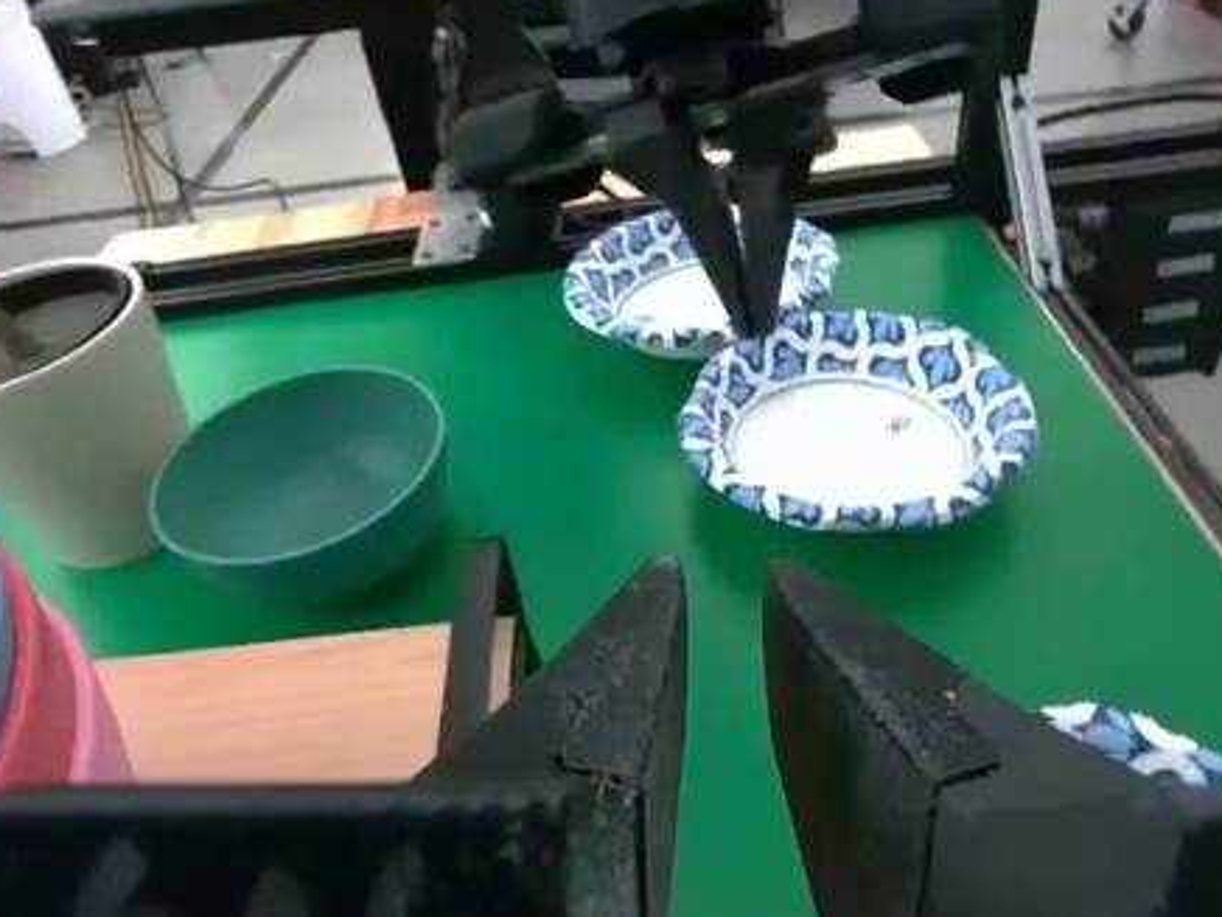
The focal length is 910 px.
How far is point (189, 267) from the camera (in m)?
0.759
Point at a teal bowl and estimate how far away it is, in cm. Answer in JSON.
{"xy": [301, 489], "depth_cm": 51.6}
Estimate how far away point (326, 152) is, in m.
3.248
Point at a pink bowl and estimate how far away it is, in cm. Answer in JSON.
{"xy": [102, 761], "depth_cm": 17.7}
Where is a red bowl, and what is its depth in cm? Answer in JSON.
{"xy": [32, 752], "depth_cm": 15.2}
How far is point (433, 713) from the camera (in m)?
0.253
